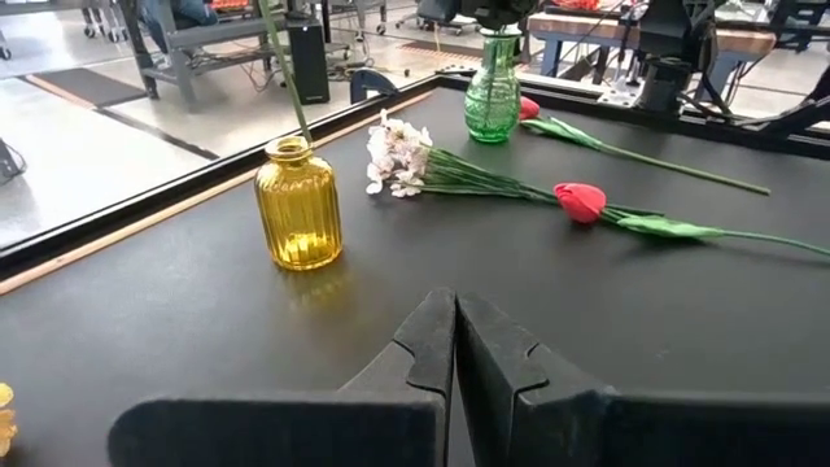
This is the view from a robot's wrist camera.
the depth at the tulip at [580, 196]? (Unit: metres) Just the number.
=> 0.393
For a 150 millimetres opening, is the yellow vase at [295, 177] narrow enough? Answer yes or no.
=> Yes.
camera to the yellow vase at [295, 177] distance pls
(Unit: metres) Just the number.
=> 0.313
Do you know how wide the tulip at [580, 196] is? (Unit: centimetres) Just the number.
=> 4.2
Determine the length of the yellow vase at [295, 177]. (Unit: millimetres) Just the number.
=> 106
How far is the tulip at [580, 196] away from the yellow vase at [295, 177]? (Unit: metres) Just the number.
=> 0.256
